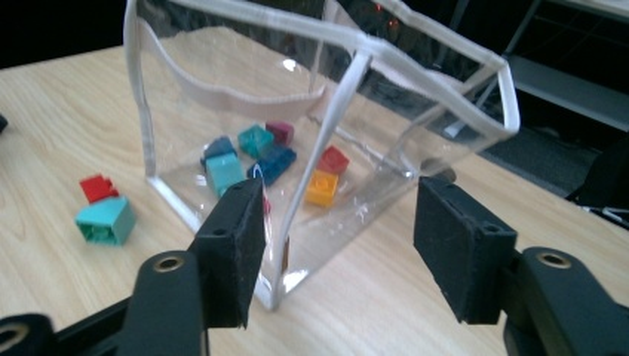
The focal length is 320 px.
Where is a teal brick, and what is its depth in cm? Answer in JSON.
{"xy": [106, 218], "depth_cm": 26.9}
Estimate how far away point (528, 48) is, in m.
1.697
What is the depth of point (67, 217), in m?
0.300
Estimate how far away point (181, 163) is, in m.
0.371
